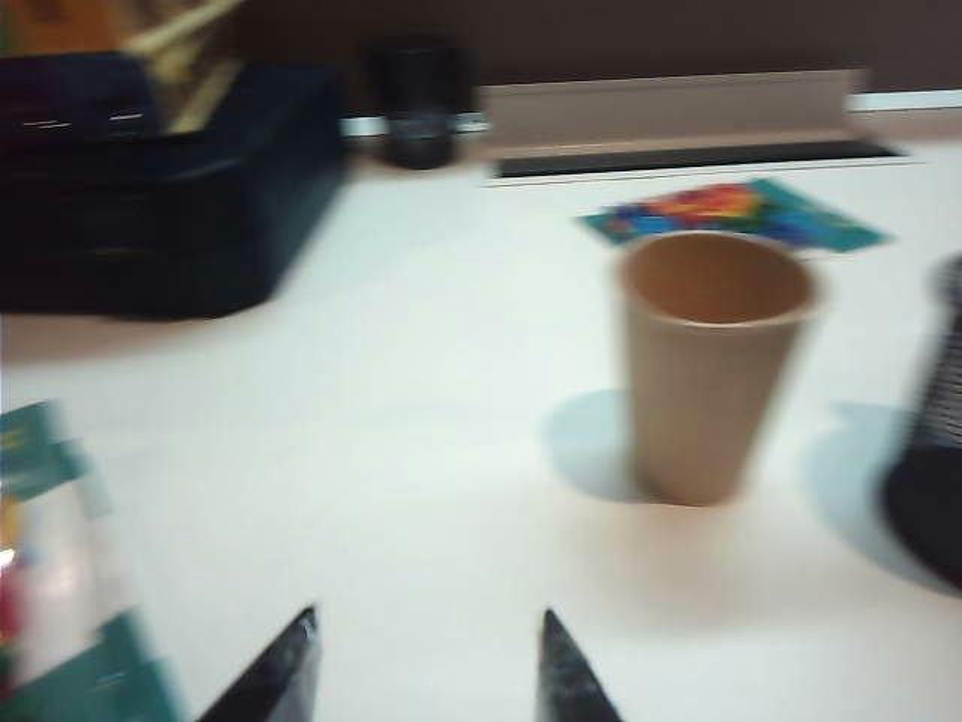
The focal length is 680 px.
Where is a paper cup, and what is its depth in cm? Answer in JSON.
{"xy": [710, 361], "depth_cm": 23.0}
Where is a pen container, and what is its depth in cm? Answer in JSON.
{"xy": [934, 450], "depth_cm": 24.4}
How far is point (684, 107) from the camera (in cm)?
65.6
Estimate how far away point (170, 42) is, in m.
0.396
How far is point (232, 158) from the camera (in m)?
0.381
